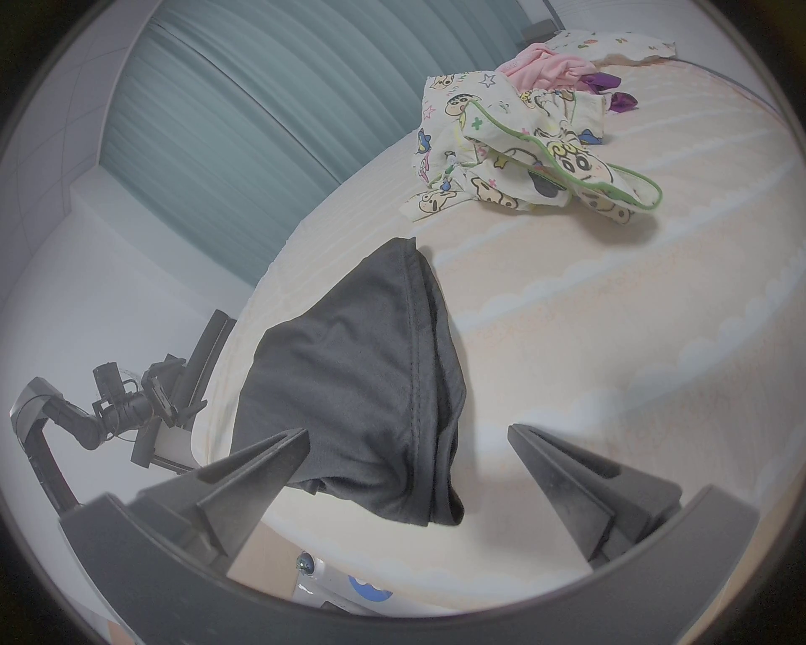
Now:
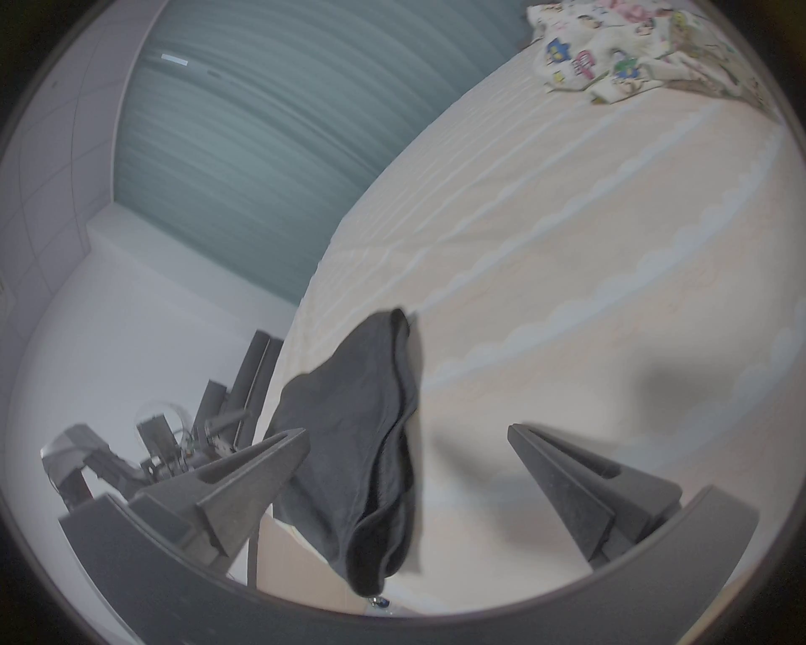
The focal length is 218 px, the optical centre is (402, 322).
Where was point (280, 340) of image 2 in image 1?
[234, 320]
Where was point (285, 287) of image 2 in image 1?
[247, 269]
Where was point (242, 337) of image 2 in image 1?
[202, 314]
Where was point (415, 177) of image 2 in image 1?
[331, 224]
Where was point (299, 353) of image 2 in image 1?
[233, 351]
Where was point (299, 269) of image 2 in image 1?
[262, 255]
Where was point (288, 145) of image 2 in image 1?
[263, 141]
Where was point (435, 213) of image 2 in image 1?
[306, 281]
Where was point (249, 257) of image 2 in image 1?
[217, 238]
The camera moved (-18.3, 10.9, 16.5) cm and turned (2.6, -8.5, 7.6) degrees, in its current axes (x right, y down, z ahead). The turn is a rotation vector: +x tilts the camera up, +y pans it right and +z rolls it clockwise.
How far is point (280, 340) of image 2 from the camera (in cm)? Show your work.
Same point in image 1: (234, 320)
Lens distortion: too large to triangulate
Depth ≈ 204.0 cm
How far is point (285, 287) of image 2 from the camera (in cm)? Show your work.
Same point in image 1: (247, 269)
Lens distortion: too large to triangulate
Depth ≈ 210.4 cm
